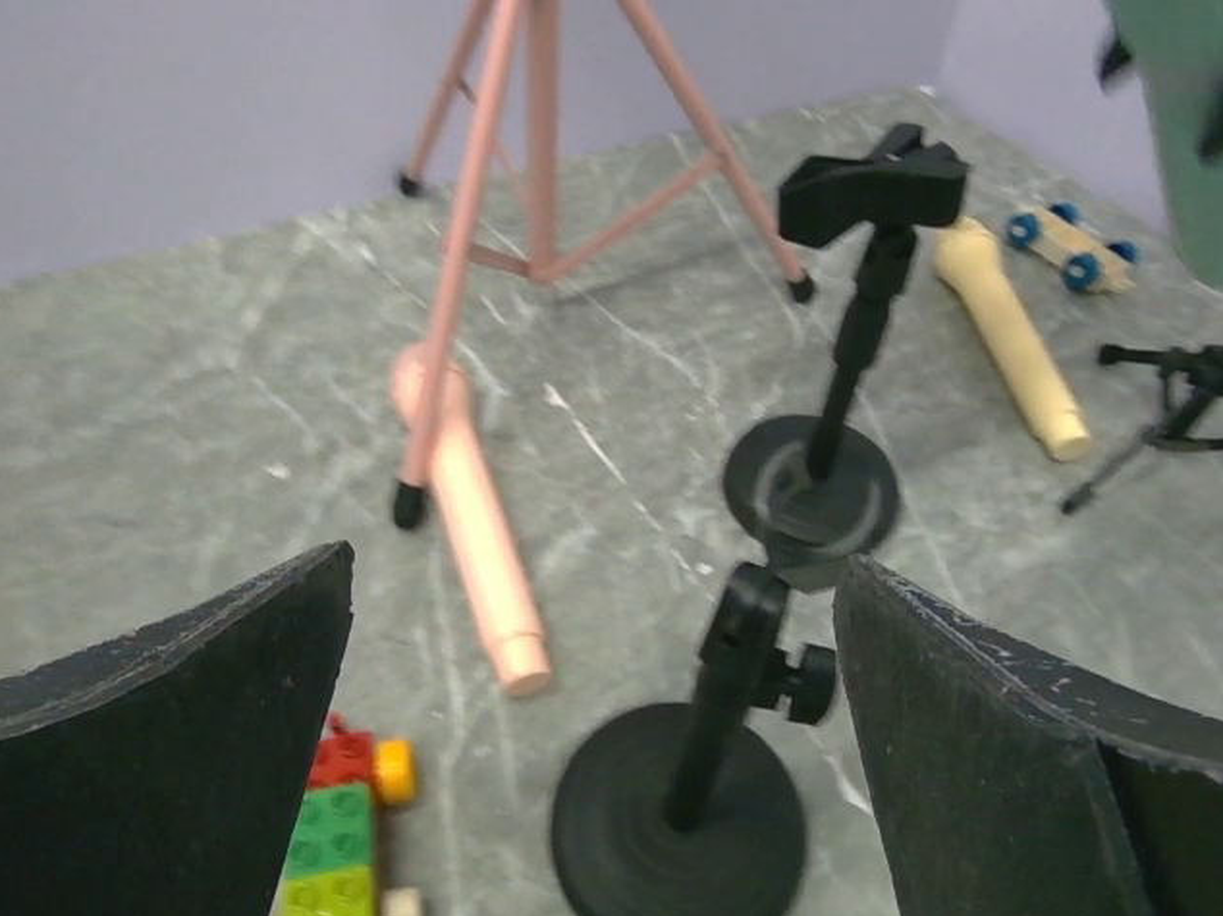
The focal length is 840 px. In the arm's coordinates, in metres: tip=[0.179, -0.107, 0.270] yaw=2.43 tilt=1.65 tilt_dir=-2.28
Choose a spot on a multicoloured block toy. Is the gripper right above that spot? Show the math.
Multicoloured block toy: at (363, 780)
Spot straight below the gripper: below the image
Gap right in the image ~ -0.085 m
Gap up in the image ~ 0.056 m
Image right, in the arm's axes = (cos(yaw), sin(yaw)) = (cos(2.43), sin(2.43)) = (-0.757, 0.653)
Image up, in the arm's axes = (-sin(yaw), cos(yaw)) = (-0.653, -0.757)
Move = gap right * image right + gap up * image up = -0.085 * (-0.757, 0.653) + 0.056 * (-0.653, -0.757) = (0.028, -0.098) m
New position = tip + move = (0.179, -0.107) + (0.028, -0.098) = (0.207, -0.205) m
Length of the move = sqrt(0.028**2 + (-0.098)**2) = 0.102 m
Lined up (within 0.02 m)? 0.102 >= 0.02, so no
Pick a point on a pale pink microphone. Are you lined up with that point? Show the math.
Pale pink microphone: at (460, 477)
Spot straight below the gripper: below the image
Gap right in the image ~ -0.067 m
Gap up in the image ~ 0.223 m
Image right, in the arm's axes = (cos(yaw), sin(yaw)) = (cos(2.43), sin(2.43)) = (-0.757, 0.653)
Image up, in the arm's axes = (-sin(yaw), cos(yaw)) = (-0.653, -0.757)
Move = gap right * image right + gap up * image up = -0.067 * (-0.757, 0.653) + 0.223 * (-0.653, -0.757) = (-0.095, -0.213) m
New position = tip + move = (0.179, -0.107) + (-0.095, -0.213) = (0.084, -0.320) m
Length of the move = sqrt((-0.095)**2 + (-0.213)**2) = 0.233 m
Lined up (within 0.02 m)? 0.233 >= 0.02, so no
